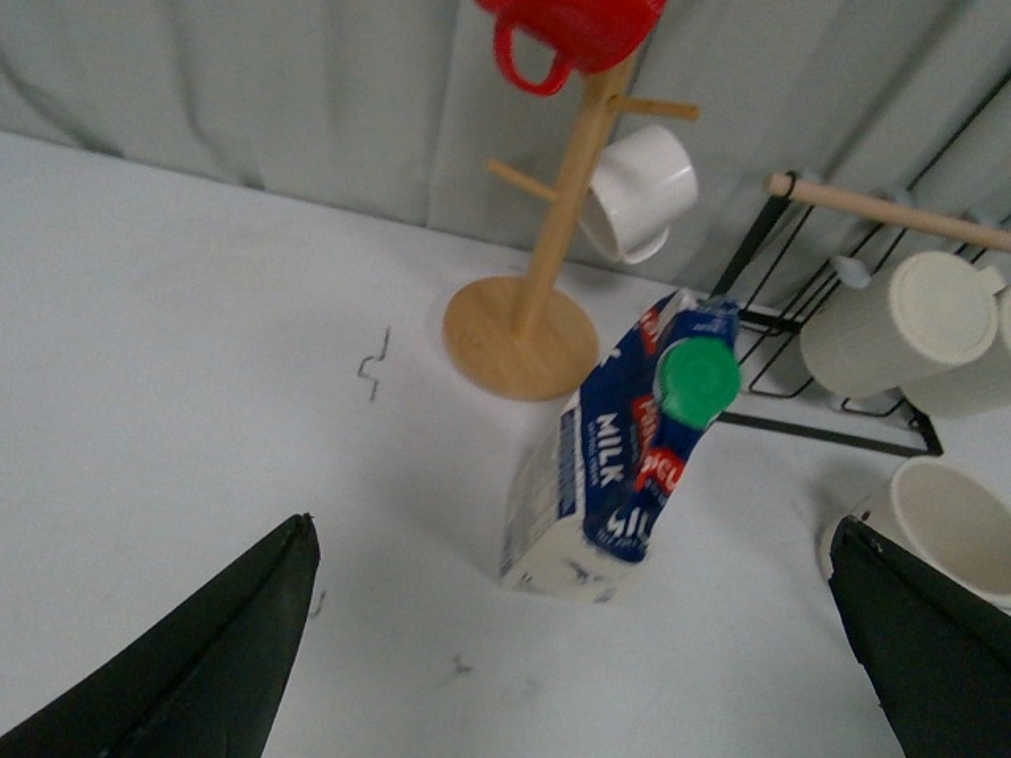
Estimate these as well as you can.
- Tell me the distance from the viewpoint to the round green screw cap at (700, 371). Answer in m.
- 0.242 metres
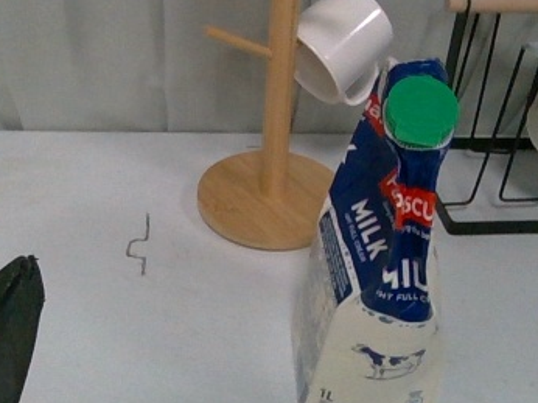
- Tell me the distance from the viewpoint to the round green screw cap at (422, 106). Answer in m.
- 0.267 metres
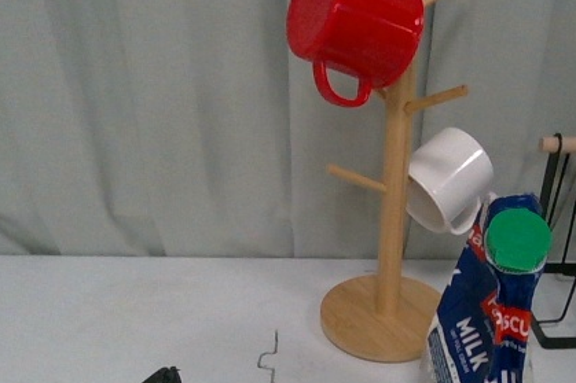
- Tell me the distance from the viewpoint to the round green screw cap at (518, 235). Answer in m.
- 0.267 metres
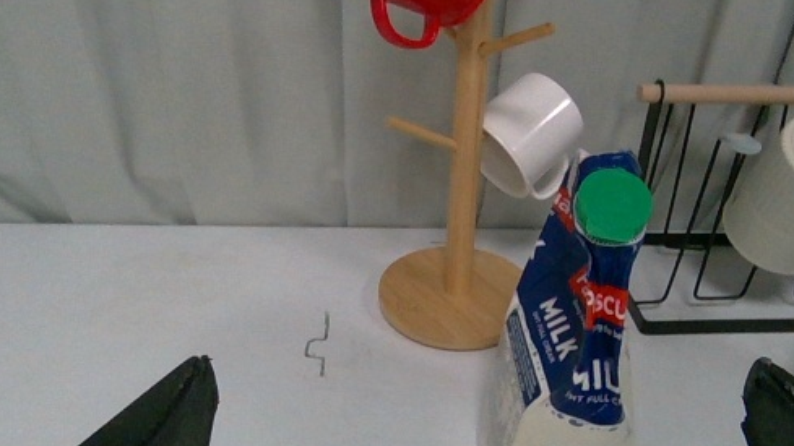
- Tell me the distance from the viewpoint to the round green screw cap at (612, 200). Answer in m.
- 0.267 metres
